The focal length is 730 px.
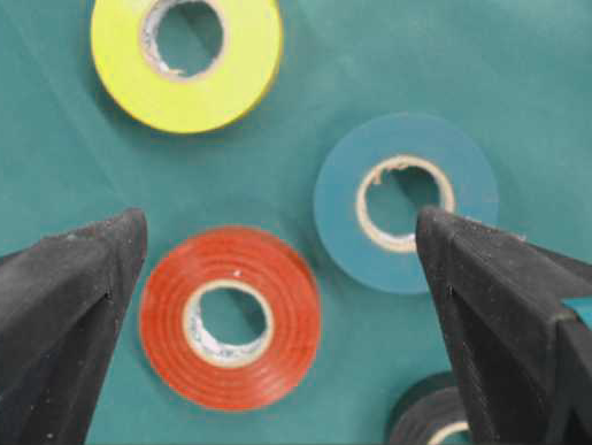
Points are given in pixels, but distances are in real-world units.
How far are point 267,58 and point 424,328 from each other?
130mm

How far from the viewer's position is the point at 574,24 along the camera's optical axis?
28.9cm

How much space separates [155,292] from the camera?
300 mm

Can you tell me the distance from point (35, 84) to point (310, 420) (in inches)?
7.42

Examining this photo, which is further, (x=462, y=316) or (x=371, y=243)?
(x=371, y=243)

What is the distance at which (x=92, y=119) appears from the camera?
310 mm

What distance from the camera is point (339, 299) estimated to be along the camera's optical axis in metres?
0.313

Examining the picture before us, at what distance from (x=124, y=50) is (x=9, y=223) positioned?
0.097m

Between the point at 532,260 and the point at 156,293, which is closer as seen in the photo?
the point at 532,260

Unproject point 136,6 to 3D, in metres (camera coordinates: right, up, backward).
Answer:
(-0.063, 0.085, -0.283)

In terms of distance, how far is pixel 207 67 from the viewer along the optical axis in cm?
30.3

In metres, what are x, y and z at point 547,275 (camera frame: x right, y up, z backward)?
(0.039, -0.008, -0.116)

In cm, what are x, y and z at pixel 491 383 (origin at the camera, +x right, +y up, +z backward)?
(3.4, -2.8, -13.1)

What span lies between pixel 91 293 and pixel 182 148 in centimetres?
18.5

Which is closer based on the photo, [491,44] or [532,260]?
[532,260]

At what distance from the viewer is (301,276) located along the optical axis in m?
0.294

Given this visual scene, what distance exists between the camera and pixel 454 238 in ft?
0.455

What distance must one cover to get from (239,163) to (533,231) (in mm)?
124

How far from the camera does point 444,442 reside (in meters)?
0.310

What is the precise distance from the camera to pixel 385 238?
0.291 meters

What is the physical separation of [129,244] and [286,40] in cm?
17.1
